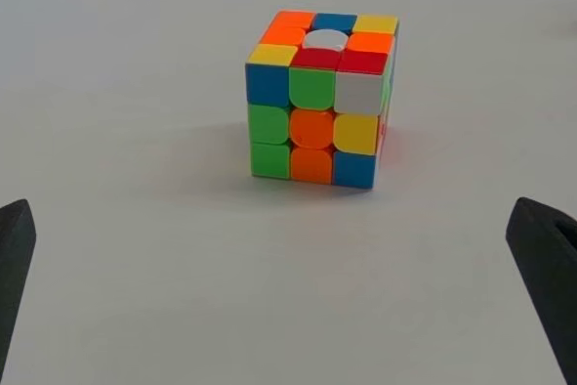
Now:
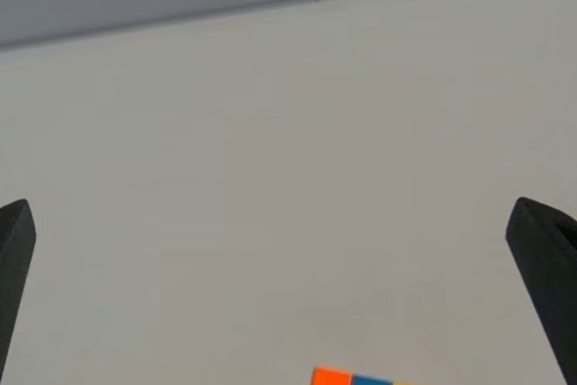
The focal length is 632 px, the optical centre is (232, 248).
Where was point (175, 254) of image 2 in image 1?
[155, 45]
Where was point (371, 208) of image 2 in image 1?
hidden
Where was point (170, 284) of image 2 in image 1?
[146, 59]
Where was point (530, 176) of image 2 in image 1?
[501, 3]
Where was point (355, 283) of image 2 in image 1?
hidden
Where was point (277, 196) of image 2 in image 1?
[259, 16]
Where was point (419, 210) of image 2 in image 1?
hidden
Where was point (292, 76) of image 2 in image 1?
out of view
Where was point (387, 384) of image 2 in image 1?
[353, 14]
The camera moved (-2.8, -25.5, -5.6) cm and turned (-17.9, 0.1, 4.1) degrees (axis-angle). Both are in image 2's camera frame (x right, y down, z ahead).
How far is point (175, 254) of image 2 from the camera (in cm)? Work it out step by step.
In image 1: (155, 45)
Lens distortion: small
Without the rotation = (155, 45) rotated by (17.9, -0.1, -4.1) degrees = (116, -198)
Parallax in y = -198 - 254 = -452 px
Pixels from centre = -198 - 248 = -446 px
Depth = (focal length * move down - pixels from centre * move ahead) / parallax = (632 * (-25.5) - (-446) * (-5.6)) / (-452) = (-16116 - 2497.6) / (-452) = -18613.6 / (-452) = 41.2 cm
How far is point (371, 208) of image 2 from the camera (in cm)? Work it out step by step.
In image 1: hidden, so can't triangulate
Estimated depth ≈ 41.0 cm
